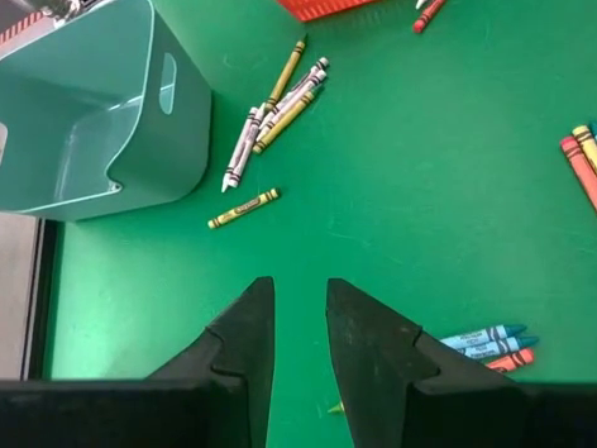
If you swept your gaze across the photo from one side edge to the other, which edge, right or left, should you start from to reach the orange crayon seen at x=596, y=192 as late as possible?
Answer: left
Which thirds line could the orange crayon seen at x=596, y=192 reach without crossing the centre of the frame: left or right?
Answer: right
